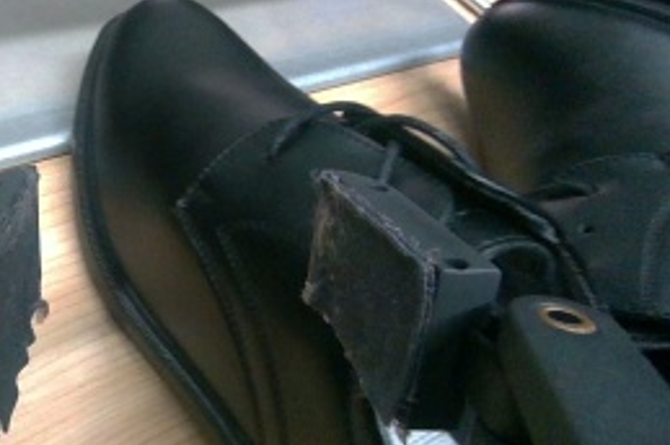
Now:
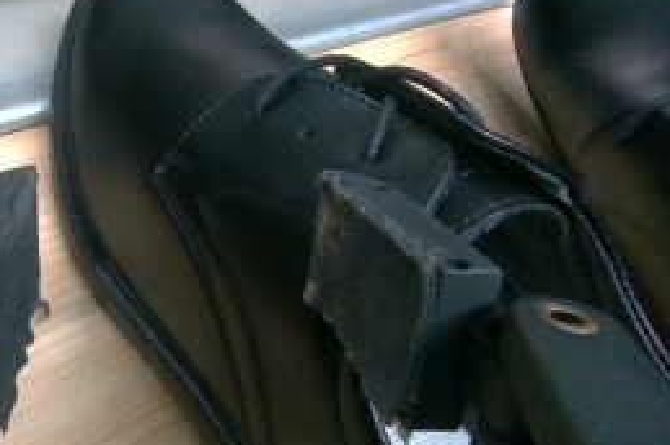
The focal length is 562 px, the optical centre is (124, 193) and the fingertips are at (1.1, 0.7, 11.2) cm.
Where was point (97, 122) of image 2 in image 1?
[119, 156]
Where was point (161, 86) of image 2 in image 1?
[183, 124]
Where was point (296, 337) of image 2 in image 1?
[311, 359]
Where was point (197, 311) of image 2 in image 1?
[217, 336]
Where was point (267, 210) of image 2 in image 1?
[283, 242]
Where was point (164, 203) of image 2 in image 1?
[185, 234]
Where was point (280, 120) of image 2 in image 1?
[294, 160]
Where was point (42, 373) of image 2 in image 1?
[63, 392]
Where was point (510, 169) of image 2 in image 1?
[502, 211]
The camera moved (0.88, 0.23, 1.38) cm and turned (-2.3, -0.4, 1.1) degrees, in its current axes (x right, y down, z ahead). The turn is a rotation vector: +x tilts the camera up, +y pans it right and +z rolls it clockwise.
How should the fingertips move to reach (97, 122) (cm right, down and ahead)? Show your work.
Match in image 1: (119, 156)
Lens distortion: small
Corrected for the turn = (119, 156) rotated by (2.3, 0.4, -1.1) degrees = (122, 133)
Disparity in x = 122 - 97 = 25 px
Pixels from centre = 122 - 124 = -2 px
Depth = (focal length · move right - pixels from centre · move ahead) / disparity = (562 · 0.88 - (-2) · 1.38) / 25 = (494.56 - (-2.76)) / 25 = 497.32 / 25 = 19.9 cm
Right of the camera = (x - centre x) · depth / focal length = (97 - 124) · 19.9 / 562 = -1.0 cm
Down from the camera = (y - centre y) · depth / focal length = (122 - 193) · 19.9 / 562 = -2.5 cm
Offset = (right, down, depth) - fingertips = (-1.0, -2.5, 19.9) - (1.1, 0.7, 11.2) = (-2.1, -3.2, 8.7) cm
Is that point where the fingertips would close? no
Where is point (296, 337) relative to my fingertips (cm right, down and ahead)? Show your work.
Match in image 1: (311, 359)
Lens distortion: small
Corrected for the turn = (311, 359) rotated by (2.3, 0.4, -1.1) degrees = (316, 331)
Disparity in x = 316 - 296 = 20 px
Pixels from centre = 316 - 124 = 192 px
Depth = (focal length · move right - pixels from centre · move ahead) / disparity = (562 · 0.88 - 192 · 1.38) / 20 = (494.56 - 264.96) / 20 = 229.6 / 20 = 11.5 cm
Right of the camera = (x - centre x) · depth / focal length = (296 - 124) · 11.5 / 562 = 3.5 cm
Down from the camera = (y - centre y) · depth / focal length = (337 - 193) · 11.5 / 562 = 2.9 cm
Offset = (right, down, depth) - fingertips = (3.5, 2.9, 11.5) - (1.1, 0.7, 11.2) = (2.4, 2.2, 0.3) cm
Is that point where the fingertips would close? no
